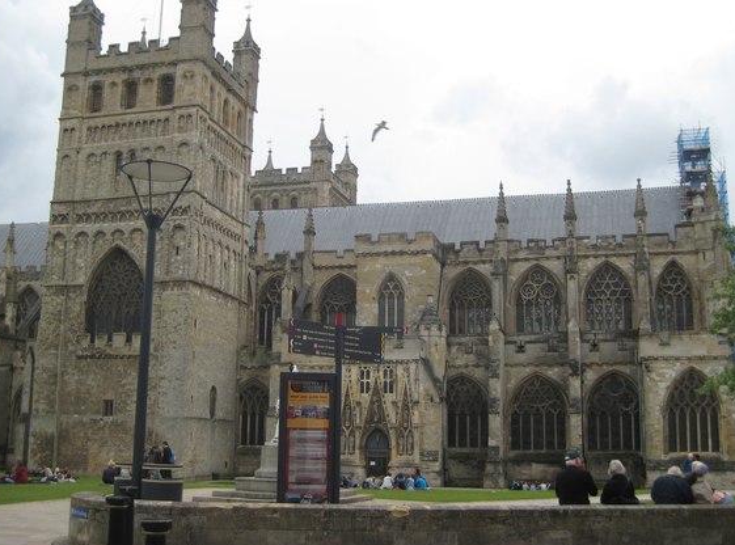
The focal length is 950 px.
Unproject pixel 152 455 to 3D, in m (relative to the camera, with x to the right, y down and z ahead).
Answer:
(-7.00, 5.95, 31.00)

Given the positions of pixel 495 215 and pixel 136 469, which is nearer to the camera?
pixel 136 469

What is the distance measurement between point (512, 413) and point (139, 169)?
28.6m

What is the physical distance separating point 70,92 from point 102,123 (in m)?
2.71

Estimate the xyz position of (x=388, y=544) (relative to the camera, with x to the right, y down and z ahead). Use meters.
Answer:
(0.31, 3.99, 13.93)

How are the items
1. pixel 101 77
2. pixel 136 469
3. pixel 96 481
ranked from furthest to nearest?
1. pixel 101 77
2. pixel 96 481
3. pixel 136 469

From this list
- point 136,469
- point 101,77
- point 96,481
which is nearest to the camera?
point 136,469

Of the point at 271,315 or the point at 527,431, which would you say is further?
the point at 271,315

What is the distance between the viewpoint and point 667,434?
127 ft

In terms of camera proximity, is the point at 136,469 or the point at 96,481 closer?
the point at 136,469

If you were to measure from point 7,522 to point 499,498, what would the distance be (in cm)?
1567

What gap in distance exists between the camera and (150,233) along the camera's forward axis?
59.3 feet

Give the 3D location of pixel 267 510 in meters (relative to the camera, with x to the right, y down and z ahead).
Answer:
(-1.46, 3.48, 13.92)

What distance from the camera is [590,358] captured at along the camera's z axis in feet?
138

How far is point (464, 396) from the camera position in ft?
143

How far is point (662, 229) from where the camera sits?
1876 inches

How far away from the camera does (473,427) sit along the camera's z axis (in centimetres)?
4334

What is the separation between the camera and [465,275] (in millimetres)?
47579

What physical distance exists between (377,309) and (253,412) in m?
7.97

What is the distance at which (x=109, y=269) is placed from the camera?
149ft

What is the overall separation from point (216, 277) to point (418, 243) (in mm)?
9957

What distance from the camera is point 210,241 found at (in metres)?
45.5

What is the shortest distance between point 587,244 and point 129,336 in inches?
874
